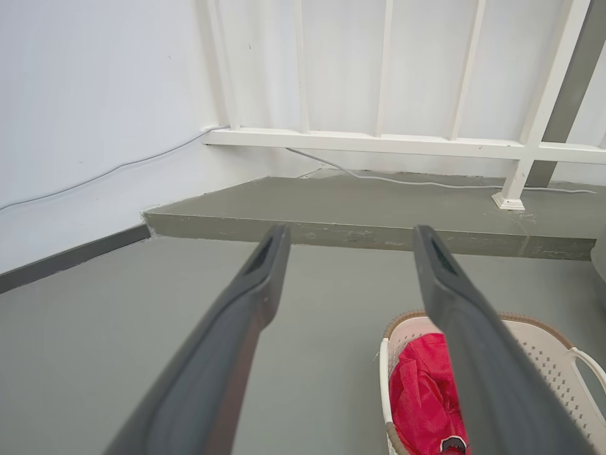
Operator: What's the distance from my viewpoint to the laundry basket at [553, 360]? In centimeters, please. A rough figure will do.
Robot: 42 cm
Operator: Check: the spot at pixel [137, 95] nearer than 200 cm to camera?
Robot: yep
Operator: quick check: the spot at pixel [360, 307] or the spot at pixel [163, 181] closer to cam?
Robot: the spot at pixel [360, 307]
